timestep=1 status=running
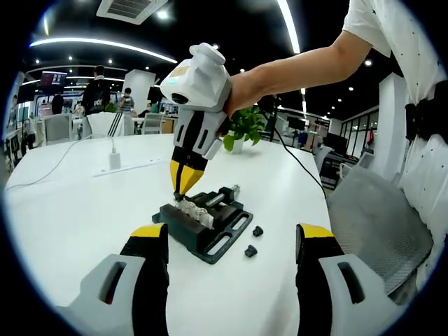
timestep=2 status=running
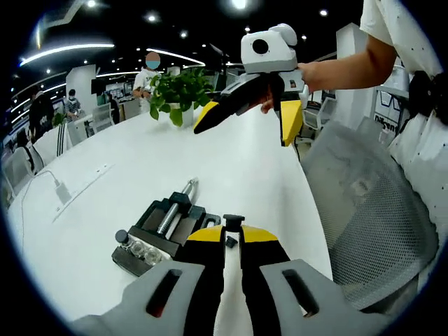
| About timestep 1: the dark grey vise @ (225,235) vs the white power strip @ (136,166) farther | The white power strip |
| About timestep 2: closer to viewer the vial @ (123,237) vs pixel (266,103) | The vial @ (123,237) |
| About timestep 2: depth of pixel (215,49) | 158.1 centimetres |
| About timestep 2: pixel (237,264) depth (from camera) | 16.6 centimetres |
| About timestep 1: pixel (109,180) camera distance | 29.4 centimetres |
